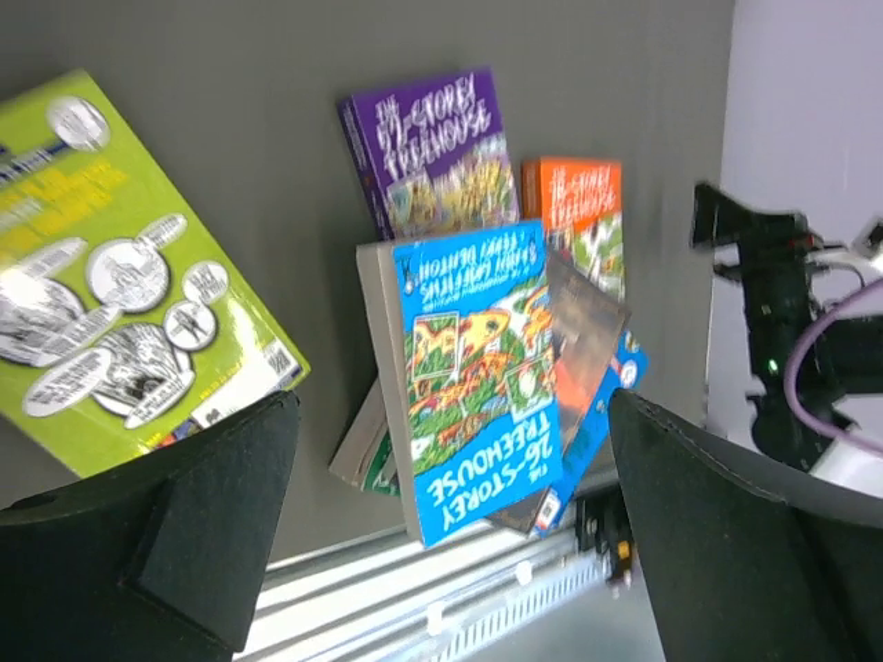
If a spotlight sweeping sideways lit the orange book at (574, 193) first and then the lime-green book at (140, 338), which way was it moving, left or right?
Answer: Left
To slide the orange book at (574, 193) toward the lime-green book at (140, 338), which way do I push it, right or left, from the camera's view?
Answer: Left
